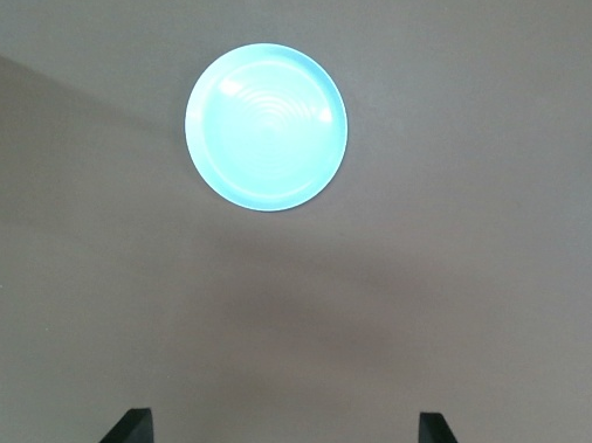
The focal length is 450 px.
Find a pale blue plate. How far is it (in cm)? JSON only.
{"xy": [266, 123], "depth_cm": 52.7}
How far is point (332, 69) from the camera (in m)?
0.518
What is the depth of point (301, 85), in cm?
51.7
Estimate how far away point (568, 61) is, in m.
0.514
